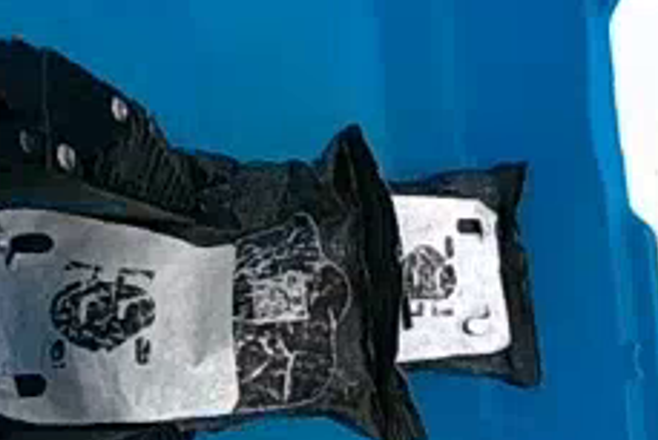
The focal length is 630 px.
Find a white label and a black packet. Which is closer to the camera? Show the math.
White label: at (455, 323), depth ≈ 23.1 cm
Black packet: at (326, 240), depth ≈ 18.3 cm
Compare the depths: 18.3 < 23.1
Answer: black packet
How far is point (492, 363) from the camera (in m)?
0.238
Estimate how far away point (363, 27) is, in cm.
26.1
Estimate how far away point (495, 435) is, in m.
0.266
